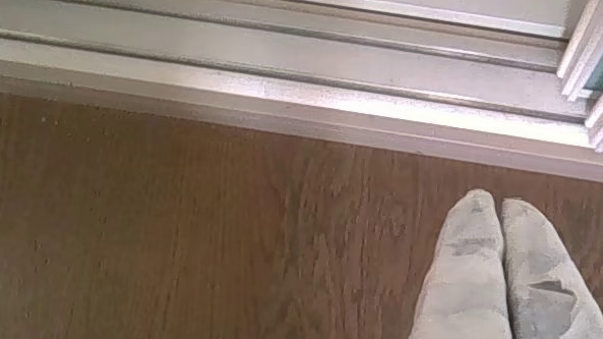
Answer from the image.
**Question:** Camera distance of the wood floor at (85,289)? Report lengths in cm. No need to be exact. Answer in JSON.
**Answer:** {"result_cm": 61}

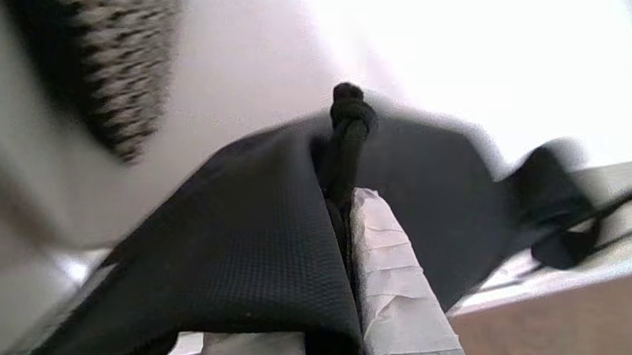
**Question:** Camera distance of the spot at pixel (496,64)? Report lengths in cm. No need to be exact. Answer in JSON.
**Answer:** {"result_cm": 62}

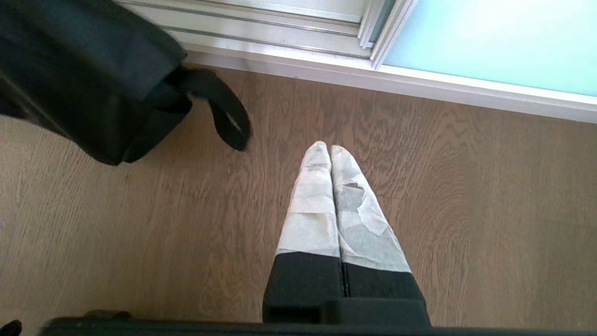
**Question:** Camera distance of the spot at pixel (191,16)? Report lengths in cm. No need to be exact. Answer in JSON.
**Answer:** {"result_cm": 54}

